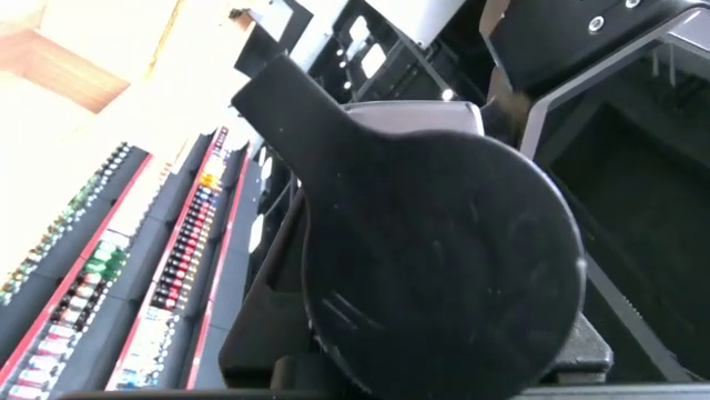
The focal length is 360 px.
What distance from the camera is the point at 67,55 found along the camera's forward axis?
2.884 feet

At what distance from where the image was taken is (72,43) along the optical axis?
872 mm

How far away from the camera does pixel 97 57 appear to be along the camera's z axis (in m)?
0.896

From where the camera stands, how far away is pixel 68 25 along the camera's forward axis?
0.852 meters

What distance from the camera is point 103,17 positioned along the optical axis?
0.855 meters

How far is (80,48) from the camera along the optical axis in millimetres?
880

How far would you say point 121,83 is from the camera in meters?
0.934

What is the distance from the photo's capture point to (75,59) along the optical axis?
2.914ft
